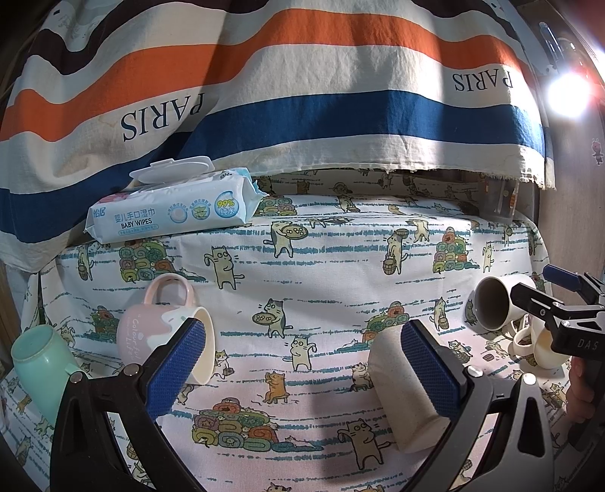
(1) Please tell me the depth of the surface at (333,333) as seen from the camera. [centimetres]
Solution: In this image, the depth of the surface at (333,333) is roughly 27.9 centimeters.
(2) What's nearer the camera in this picture, the cat-printed cloth-covered table at pixel (325,264) or the surface at (219,409)?
Solution: Weighing the cat-printed cloth-covered table at pixel (325,264) against the surface at (219,409) for camera distance, the nearer is the surface at (219,409).
(3) Which has the larger distance to the camera, the surface at (292,143) or the surface at (115,249)?
Solution: Given the surface at (292,143) and the surface at (115,249), the farther one from the lens is the surface at (292,143).
(4) From the camera's point of view, is the surface at (163,327) or the surface at (310,347) farther away?
Solution: Between the surface at (310,347) and the surface at (163,327), the object deeper in the scene is the surface at (310,347).
(5) So how far away from us is the surface at (364,268) in this picture (centimetres)?
Solution: Seen from the camera, the surface at (364,268) lies at a depth of 26.3 centimeters.
(6) The cat-printed cloth-covered table at pixel (325,264) and the surface at (310,347): distance (centimetres)?
Solution: Straight-line distance, the cat-printed cloth-covered table at pixel (325,264) to the surface at (310,347): 10.6 centimeters.
(7) How far is the surface at (219,409) away from the surface at (115,249) (centimetres)?
Solution: The distance of the surface at (219,409) from the surface at (115,249) is about 21.2 centimeters.
